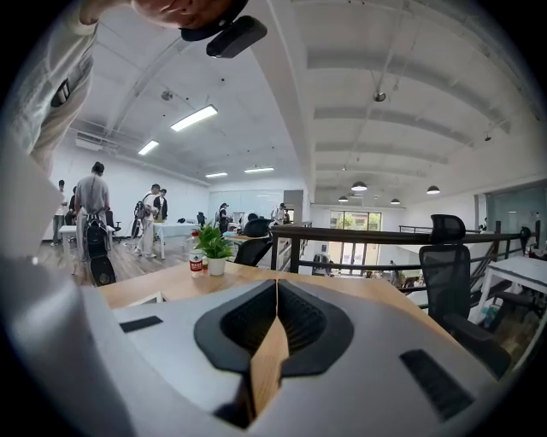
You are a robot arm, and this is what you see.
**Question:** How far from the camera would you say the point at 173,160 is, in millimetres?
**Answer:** 4572 millimetres

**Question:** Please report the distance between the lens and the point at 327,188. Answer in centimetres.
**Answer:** 672 centimetres

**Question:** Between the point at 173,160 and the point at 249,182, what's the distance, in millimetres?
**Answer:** 3635 millimetres

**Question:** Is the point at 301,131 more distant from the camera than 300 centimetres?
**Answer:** no

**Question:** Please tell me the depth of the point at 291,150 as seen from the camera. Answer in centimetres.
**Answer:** 464 centimetres

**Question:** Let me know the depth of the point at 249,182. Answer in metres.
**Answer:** 6.02 metres

